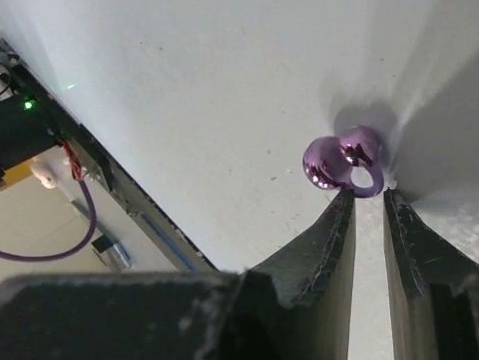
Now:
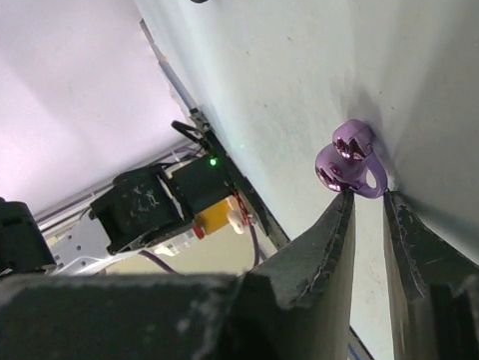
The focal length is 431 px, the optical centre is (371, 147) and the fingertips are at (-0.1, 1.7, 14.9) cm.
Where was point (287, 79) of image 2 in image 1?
[218, 25]
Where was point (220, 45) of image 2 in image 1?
out of view
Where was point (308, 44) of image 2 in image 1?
out of view
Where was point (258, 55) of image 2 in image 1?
out of view
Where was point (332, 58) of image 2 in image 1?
[321, 18]
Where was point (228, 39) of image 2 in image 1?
out of view
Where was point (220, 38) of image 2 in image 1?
out of view
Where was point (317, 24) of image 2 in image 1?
out of view
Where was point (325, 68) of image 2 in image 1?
[303, 26]
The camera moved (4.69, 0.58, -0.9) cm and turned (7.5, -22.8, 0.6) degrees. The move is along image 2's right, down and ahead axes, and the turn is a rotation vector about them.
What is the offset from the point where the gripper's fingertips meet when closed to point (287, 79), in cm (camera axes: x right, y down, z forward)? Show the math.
Match in image 1: (218, 25)
Lens distortion: small
With the camera's turn undone = (218, 25) rotated by (-7.5, 22.8, -0.6) degrees = (396, 90)
Parallax in x = 396 - 287 = 109 px
Pixels from centre = 396 - 371 = 25 px
Depth = (focal length · move right - pixels from centre · move ahead) / parallax = (431 · 4.69 - 25 · (-0.9)) / 109 = (2021.39 - (-22.5)) / 109 = 2043.89 / 109 = 18.8 cm
Right of the camera = (x - centre x) · depth / focal length = (287 - 371) · 18.8 / 431 = -3.7 cm
Down from the camera = (y - centre y) · depth / focal length = (79 - 147) · 18.8 / 431 = -3.0 cm
Offset = (right, down, depth) - fingertips = (-3.7, -3.0, 18.8) - (-0.1, 1.7, 14.9) = (-3.6, -4.7, 3.9) cm
Between the fingers? no
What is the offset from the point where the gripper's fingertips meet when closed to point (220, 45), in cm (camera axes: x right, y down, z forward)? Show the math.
Match in image 1: out of view, so can't triangulate
Depth ≈ 26.8 cm
Right of the camera = (x - centre x) · depth / focal length = (220 - 371) · 26.8 / 431 = -9.4 cm
Down from the camera = (y - centre y) · depth / focal length = (45 - 147) · 26.8 / 431 = -6.3 cm
Offset = (right, down, depth) - fingertips = (-9.4, -6.3, 26.8) - (-0.1, 1.7, 14.9) = (-9.3, -8.0, 11.9) cm
Between the fingers? no
